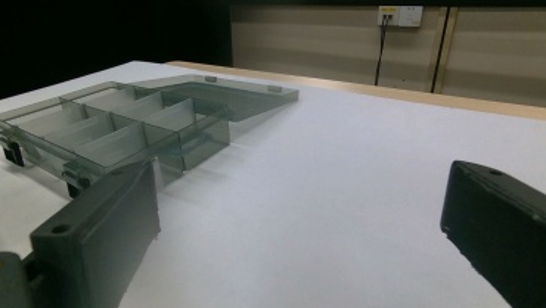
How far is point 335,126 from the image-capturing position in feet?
1.126

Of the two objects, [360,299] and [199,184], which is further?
[199,184]

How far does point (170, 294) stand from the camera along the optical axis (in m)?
0.175

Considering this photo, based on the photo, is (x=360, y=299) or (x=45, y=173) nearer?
(x=360, y=299)

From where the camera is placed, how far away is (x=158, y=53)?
42.93 inches

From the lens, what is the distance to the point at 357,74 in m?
1.508

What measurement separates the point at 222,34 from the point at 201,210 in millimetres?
1253

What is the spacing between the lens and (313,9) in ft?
4.839

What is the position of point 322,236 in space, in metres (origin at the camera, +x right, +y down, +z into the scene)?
(0.032, 0.053, 0.207)

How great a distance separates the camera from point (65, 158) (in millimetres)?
236

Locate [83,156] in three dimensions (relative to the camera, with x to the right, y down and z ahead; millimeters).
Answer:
(-132, 2, 221)

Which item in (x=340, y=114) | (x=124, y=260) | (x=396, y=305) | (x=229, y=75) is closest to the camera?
(x=124, y=260)

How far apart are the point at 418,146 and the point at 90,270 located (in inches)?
11.46

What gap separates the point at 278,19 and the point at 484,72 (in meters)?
0.941

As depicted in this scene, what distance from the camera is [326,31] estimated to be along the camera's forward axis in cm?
149.0

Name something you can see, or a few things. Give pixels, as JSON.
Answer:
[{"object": "box", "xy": [104, 131]}]

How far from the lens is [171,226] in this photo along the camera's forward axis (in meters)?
0.223

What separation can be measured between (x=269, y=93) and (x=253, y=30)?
4.529ft
